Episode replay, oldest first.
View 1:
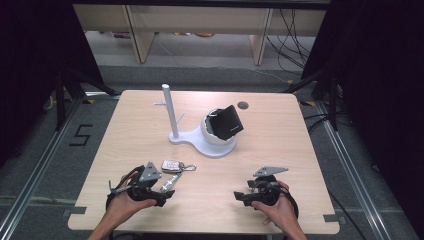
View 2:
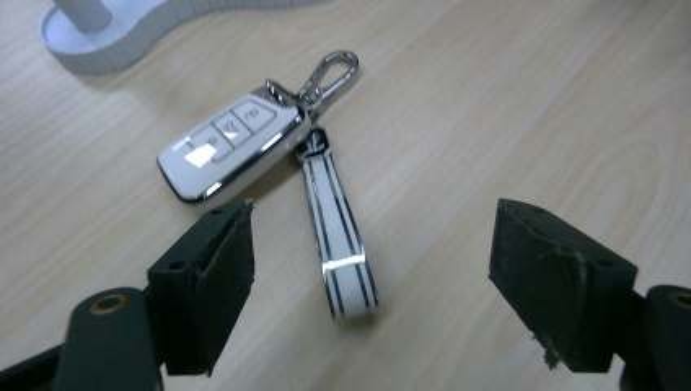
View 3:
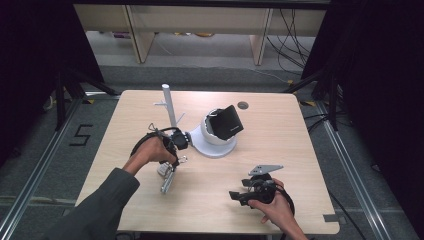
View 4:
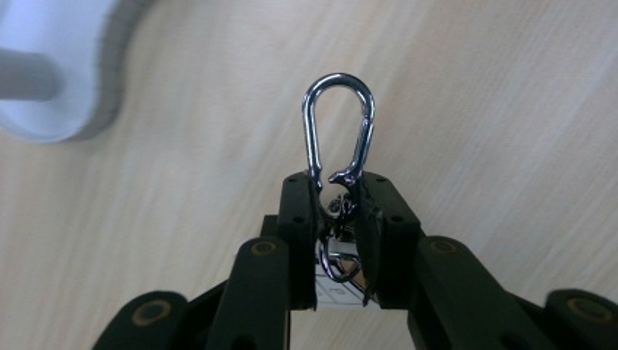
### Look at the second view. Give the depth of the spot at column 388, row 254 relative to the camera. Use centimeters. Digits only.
15.2

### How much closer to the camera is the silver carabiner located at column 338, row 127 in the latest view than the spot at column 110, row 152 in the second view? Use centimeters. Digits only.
2.7

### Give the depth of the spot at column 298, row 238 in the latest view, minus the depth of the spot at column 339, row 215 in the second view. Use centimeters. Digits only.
-6.7

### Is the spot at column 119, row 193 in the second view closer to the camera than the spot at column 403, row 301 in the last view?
No.

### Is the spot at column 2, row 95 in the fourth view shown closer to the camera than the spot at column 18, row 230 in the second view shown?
Yes.

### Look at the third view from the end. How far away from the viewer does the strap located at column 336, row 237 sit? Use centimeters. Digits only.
13.6

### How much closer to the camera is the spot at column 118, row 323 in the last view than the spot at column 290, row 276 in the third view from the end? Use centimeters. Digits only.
9.6

